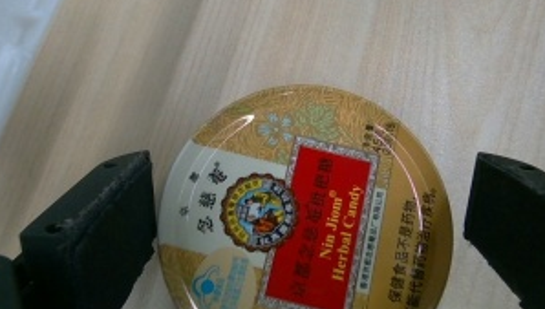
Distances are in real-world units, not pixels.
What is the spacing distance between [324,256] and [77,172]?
7.8cm

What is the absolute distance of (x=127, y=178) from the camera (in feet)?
0.262

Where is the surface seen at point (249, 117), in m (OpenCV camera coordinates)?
(-0.006, -0.009, 0.099)

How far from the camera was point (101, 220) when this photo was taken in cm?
6.9

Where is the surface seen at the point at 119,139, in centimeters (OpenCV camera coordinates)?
(-4.7, -0.5, 12.2)

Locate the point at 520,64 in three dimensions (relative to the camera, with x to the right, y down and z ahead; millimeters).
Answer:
(82, -30, 130)

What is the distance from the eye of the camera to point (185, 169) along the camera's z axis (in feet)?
0.314

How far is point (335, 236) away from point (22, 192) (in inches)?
3.65

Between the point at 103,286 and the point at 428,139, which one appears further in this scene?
the point at 428,139

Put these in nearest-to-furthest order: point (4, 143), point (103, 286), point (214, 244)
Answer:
point (103, 286) → point (214, 244) → point (4, 143)

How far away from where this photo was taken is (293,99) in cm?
10.0

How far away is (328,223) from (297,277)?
14mm

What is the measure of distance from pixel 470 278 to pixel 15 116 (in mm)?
146

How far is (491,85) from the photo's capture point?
128 millimetres

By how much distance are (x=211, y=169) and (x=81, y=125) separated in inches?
2.11

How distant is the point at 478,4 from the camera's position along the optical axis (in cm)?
13.4

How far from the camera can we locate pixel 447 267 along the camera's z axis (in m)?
0.092

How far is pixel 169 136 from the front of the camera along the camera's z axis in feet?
0.402

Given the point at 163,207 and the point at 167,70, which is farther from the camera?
the point at 167,70

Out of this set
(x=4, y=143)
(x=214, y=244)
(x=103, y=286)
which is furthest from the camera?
(x=4, y=143)

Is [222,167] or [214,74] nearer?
[222,167]

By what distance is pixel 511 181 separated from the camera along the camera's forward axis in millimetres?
80

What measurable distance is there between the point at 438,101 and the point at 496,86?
0.021 metres
